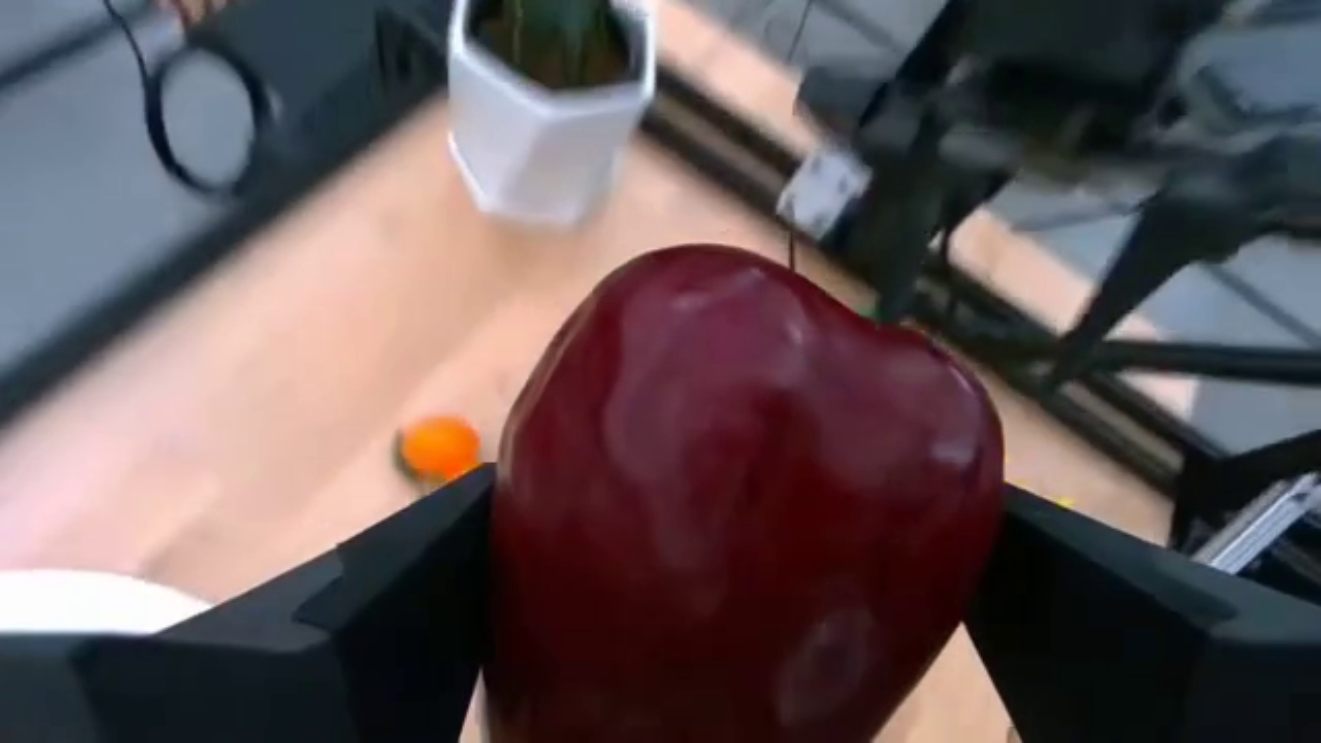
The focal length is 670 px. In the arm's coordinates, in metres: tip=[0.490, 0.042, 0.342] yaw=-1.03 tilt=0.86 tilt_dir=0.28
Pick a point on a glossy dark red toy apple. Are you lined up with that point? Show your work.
Glossy dark red toy apple: pixel (746, 517)
Going straight down, the gripper lands at: (727, 493)
Offset right in the image ≈ -0.012 m, after correcting for the viewing angle (in raw pixels, the point is right of the landing spot)
Offset up in the image ≈ -0.014 m
Image right, in the arm's axes = (cos(yaw), sin(yaw)) = (cos(-1.03), sin(-1.03)) = (0.515, -0.857)
Image up, in the arm's axes = (-sin(yaw), cos(yaw)) = (0.857, 0.515)
Move = offset right × image right + offset up × image up = -0.012 × (0.515, -0.857) + (-0.014) × (0.857, 0.515) = (-0.018, 0.003) m
New position = tip + move = (0.490, 0.042) + (-0.018, 0.003) = (0.472, 0.045) m
Distance to move = √((-0.018)² + 0.003²) = 0.018 m
Lined up (within 0.02 m)? 0.018 < 0.02, so yes
